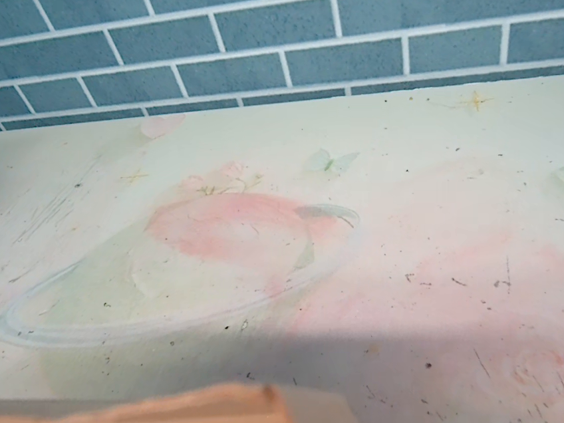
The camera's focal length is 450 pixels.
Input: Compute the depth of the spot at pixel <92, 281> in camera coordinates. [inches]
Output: 14.5
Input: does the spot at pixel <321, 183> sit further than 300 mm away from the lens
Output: Yes
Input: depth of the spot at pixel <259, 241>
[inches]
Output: 13.8
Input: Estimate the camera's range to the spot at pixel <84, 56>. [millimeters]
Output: 574
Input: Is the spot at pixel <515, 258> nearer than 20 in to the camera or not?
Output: Yes
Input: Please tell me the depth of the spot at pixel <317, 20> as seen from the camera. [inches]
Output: 18.6
